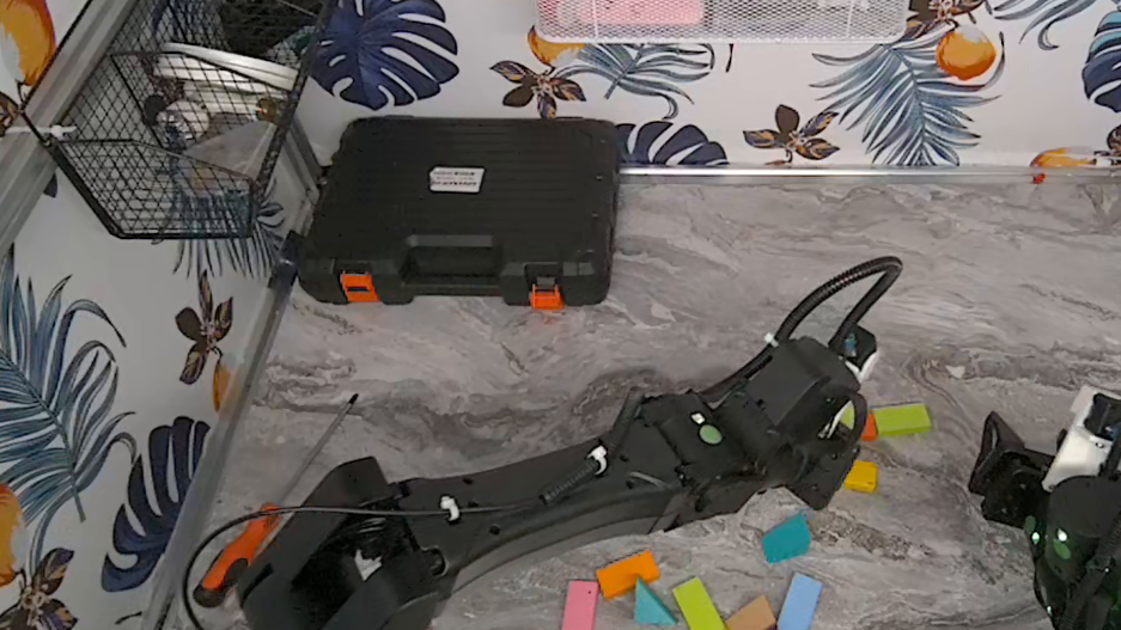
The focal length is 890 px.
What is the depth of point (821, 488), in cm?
73.4
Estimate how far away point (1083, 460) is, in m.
0.721
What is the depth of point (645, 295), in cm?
111.3
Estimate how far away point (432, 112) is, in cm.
120.5
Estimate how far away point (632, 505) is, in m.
0.549
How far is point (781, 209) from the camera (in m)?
1.207
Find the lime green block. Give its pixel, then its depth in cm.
(707, 627), 84.9 cm
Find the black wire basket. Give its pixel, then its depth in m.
(169, 109), 0.848 m
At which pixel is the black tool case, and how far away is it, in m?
(426, 210), 1.121 m
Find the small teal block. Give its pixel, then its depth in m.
(650, 609), 0.845 m
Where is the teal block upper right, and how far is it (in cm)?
(791, 538), 91.7 cm
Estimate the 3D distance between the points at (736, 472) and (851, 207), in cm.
68.1
